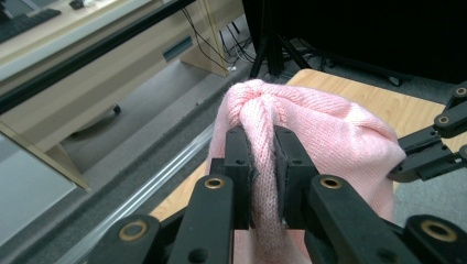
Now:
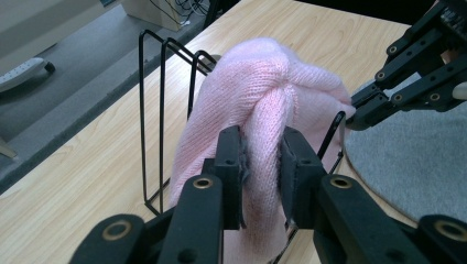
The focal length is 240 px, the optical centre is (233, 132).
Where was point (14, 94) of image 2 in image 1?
[89, 131]
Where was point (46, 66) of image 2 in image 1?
[115, 108]
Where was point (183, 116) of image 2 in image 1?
hidden
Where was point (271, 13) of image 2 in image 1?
[322, 90]
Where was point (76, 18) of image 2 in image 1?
[145, 72]
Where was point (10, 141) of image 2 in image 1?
[84, 173]
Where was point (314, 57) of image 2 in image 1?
hidden
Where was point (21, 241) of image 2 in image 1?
out of view
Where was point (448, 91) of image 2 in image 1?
out of view
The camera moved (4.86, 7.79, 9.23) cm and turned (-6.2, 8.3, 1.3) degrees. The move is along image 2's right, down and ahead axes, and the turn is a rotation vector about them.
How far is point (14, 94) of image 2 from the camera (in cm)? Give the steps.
In image 1: (89, 131)
Lens distortion: small
With the camera's turn undone = (89, 131) rotated by (6.2, -8.3, -1.3) degrees = (35, 107)
Disparity in x = 35 - 14 = 21 px
Pixels from centre = 35 - 233 = -198 px
Depth = (focal length * move right - pixels from centre * move ahead) / disparity = (240 * 4.86 - (-198) * 9.23) / 21 = (1166.4 - (-1827.54)) / 21 = 2993.94 / 21 = 142.6 cm
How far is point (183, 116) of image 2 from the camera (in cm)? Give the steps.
In image 1: hidden, so can't triangulate
Estimated depth ~ 36.4 cm
